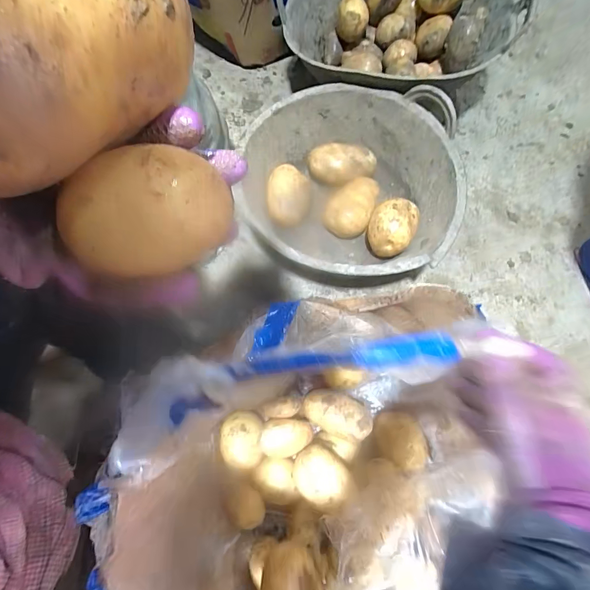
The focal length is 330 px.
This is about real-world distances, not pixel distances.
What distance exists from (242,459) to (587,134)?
0.96m

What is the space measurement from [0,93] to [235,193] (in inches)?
19.11

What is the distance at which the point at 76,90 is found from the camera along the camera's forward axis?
0.319 feet

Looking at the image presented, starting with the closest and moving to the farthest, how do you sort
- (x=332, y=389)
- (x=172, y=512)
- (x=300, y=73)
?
(x=172, y=512)
(x=332, y=389)
(x=300, y=73)

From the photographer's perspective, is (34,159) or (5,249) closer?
(34,159)

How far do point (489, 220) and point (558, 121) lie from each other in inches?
12.70

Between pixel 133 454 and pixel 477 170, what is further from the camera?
pixel 477 170

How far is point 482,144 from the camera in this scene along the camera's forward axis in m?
0.73

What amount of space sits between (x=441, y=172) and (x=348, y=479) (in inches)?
20.51

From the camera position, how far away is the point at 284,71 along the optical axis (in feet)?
2.56

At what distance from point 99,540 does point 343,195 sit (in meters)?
0.59

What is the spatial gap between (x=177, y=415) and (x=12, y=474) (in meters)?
0.17

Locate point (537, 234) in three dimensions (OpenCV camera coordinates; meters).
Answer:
(0.490, -0.122, 0.667)

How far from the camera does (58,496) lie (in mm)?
331

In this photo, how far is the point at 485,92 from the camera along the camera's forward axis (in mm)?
763

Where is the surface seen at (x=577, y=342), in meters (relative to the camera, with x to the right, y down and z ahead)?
(0.522, 0.088, 0.609)

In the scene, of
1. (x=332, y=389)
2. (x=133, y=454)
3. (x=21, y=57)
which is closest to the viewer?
(x=21, y=57)

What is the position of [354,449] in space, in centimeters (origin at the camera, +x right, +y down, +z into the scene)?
(9.2, 23.8, 50.8)

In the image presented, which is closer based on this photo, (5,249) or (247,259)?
(5,249)

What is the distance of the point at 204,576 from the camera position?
38.7cm

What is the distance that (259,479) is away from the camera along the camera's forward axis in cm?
49.6

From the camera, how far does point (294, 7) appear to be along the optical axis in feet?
2.15

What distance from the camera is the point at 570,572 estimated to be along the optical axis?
0.467 feet
